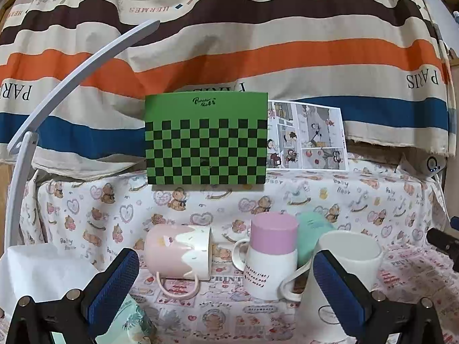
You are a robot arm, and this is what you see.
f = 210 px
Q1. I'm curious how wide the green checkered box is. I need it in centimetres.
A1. My estimate is 17.3 centimetres.

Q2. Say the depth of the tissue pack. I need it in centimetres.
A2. Looks like 13.8 centimetres.

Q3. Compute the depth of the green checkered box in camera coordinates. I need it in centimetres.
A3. It's roughly 27.6 centimetres from the lens.

